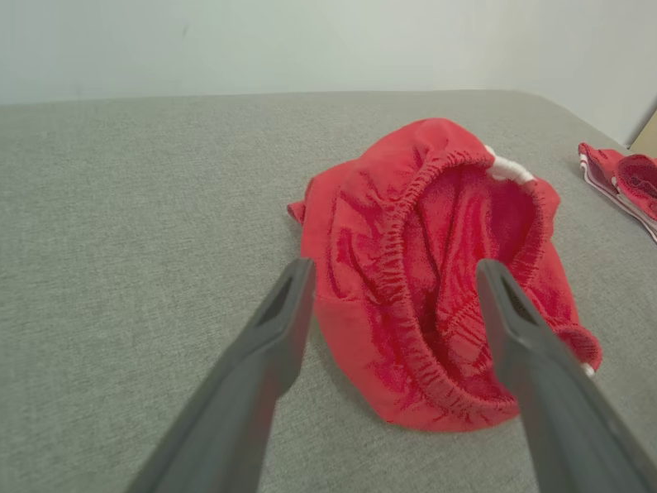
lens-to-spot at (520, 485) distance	171 millimeters
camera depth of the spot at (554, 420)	62 millimeters
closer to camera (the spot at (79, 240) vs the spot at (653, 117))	The spot at (79, 240)
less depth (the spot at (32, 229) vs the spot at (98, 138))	The spot at (32, 229)
